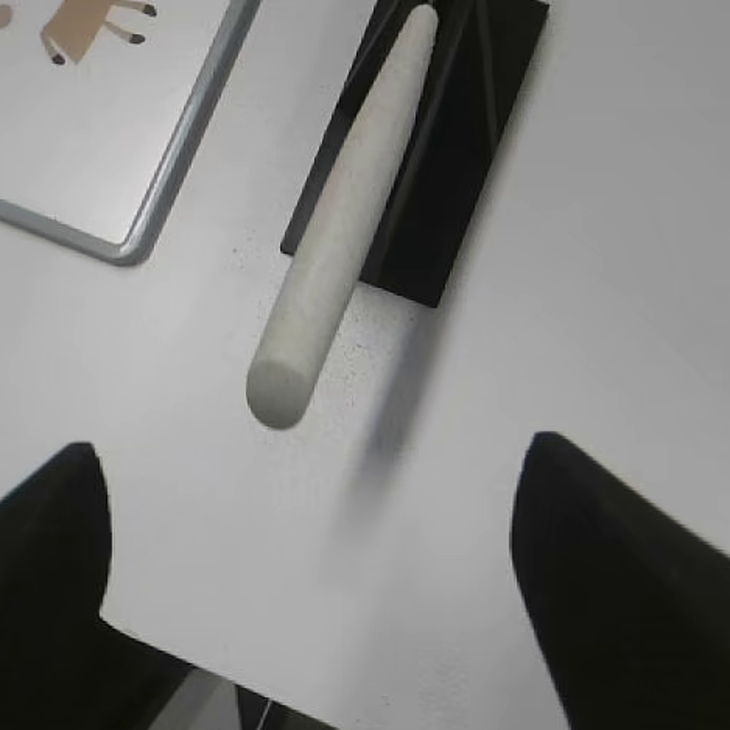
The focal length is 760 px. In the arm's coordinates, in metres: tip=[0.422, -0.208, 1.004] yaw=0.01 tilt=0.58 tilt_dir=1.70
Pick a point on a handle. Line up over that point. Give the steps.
Handle: at (307, 315)
Going straight down, the gripper lands at: (344, 474)
Error right in the picture ≈ -0.007 m
Error up in the picture ≈ 0.044 m
Picture right, in the arm's axes = (cos(yaw), sin(yaw)) = (cos(0.01), sin(0.01)) = (1.000, 0.010)
Picture up, in the arm's axes = (-sin(yaw), cos(yaw)) = (-0.010, 1.000)
Move = error right × picture right + error up × picture up = -0.007 × (1.000, 0.010) + 0.044 × (-0.010, 1.000) = (-0.007, 0.044) m
New position = tip + move = (0.422, -0.208) + (-0.007, 0.044) = (0.415, -0.164) m
Length of the move = √((-0.007)² + 0.044²) = 0.045 m
Lined up already (within 0.02 m)? 0.045 ≥ 0.02, so no
